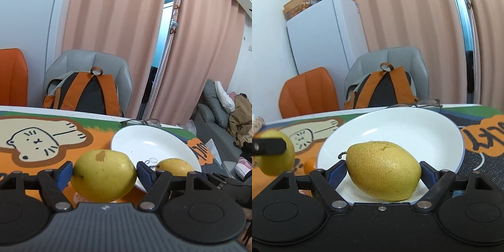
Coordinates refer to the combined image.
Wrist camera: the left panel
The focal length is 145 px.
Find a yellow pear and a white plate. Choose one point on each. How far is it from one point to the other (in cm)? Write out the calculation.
Yellow pear: at (103, 175), depth: about 11.8 cm
White plate: at (138, 139), depth: about 32.9 cm
Gap across the image: about 7.8 cm
Depth gap = 32.9 - 11.8 = 21.1 cm
Distance = sqrt(gap across the image^2 + depth gap^2) = sqrt(7.8^2 + 21.1^2) = 22.5 cm
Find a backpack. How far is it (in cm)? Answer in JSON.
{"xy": [85, 93], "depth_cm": 63.5}
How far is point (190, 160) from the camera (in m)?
0.288
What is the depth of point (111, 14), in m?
1.039
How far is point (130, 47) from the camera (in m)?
1.245
